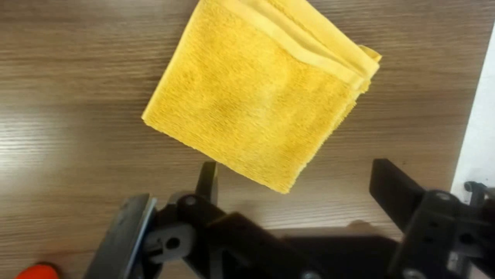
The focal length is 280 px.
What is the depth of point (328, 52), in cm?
28.1
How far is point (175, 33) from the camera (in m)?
0.281
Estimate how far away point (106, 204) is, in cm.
34.2
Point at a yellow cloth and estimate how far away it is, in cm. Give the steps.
Position in the image: (268, 74)
Endpoints: (181, 38), (340, 122)
Apparent span = √((340 − 181)² + (122 − 38)²) = 180 px
Actual span ≈ 18.6 cm
Distance = focal length × actual span ÷ apparent span = 280 × 18.6 ÷ 180 = 28.9 cm
